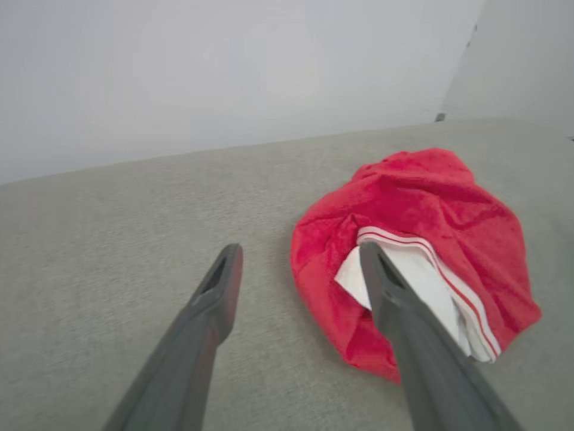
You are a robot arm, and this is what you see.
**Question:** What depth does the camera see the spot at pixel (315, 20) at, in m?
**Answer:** Somewhere near 0.491 metres.

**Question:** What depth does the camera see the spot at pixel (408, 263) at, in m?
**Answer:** Somewhere near 0.226 metres.

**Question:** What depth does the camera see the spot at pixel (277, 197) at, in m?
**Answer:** Somewhere near 0.348 metres.

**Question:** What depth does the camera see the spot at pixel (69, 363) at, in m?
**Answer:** Somewhere near 0.219 metres.

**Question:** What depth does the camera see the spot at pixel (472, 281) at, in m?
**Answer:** Somewhere near 0.222 metres.

